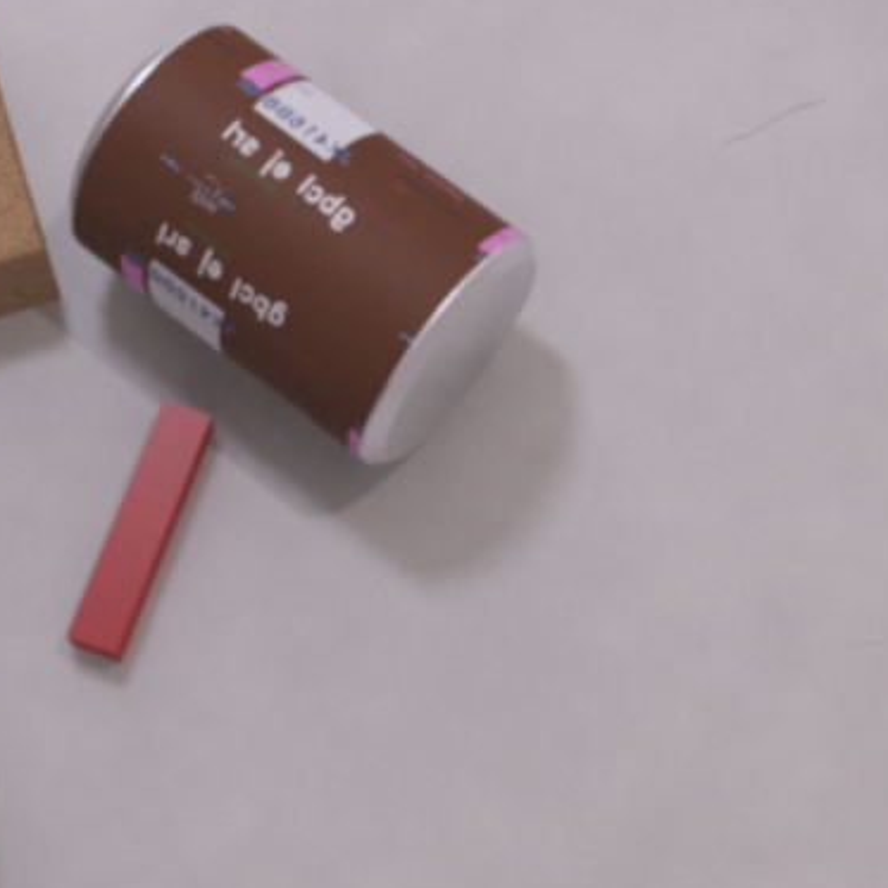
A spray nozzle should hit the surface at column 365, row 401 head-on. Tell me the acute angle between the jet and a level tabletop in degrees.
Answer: 33
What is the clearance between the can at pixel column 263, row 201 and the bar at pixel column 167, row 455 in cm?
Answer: 1.7
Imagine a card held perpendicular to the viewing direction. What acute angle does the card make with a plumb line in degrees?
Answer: 70
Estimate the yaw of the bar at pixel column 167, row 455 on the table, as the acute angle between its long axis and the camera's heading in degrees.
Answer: 15
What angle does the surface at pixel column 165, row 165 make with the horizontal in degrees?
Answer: 26
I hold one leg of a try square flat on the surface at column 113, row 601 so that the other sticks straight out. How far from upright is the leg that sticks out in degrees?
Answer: 0
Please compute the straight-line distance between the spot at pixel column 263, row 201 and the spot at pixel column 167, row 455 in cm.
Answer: 8.3
